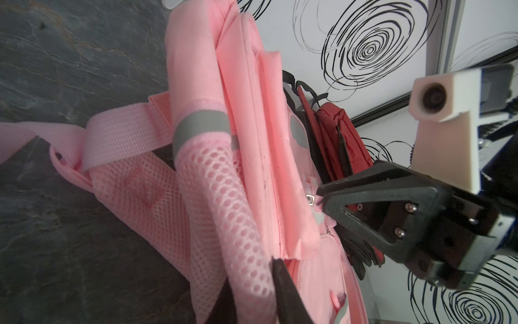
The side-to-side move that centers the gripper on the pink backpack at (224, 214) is 13 millimetres left.
